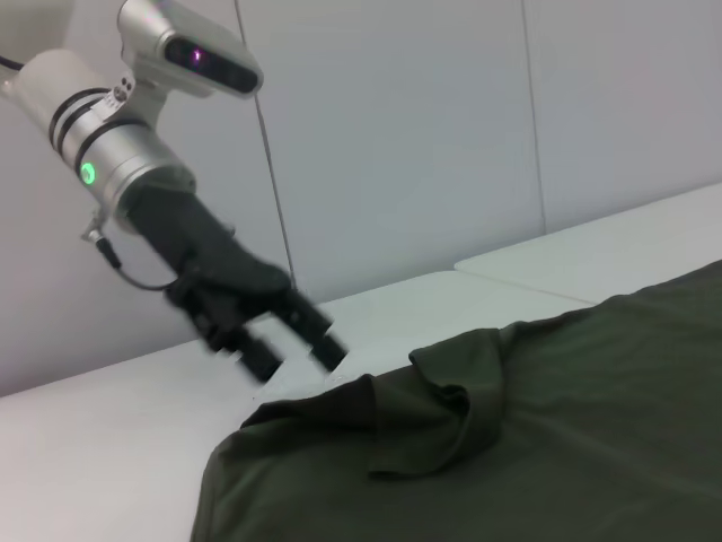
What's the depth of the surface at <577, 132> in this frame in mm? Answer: About 1023 mm from the camera.
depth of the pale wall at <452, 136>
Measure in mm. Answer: Approximately 940 mm.
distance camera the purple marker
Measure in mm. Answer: I can't tell, because I don't see any purple marker.
